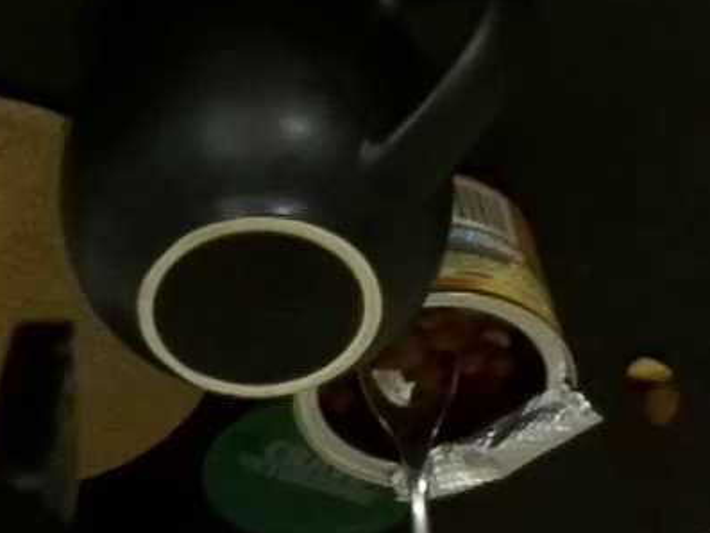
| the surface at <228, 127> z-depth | 12.3 inches |
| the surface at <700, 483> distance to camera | 21.6 inches |
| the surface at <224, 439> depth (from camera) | 20.0 inches |
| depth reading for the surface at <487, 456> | 17.1 inches |
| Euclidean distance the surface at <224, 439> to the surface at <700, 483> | 7.6 inches |
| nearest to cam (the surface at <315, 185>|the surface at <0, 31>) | The surface at <315, 185> |
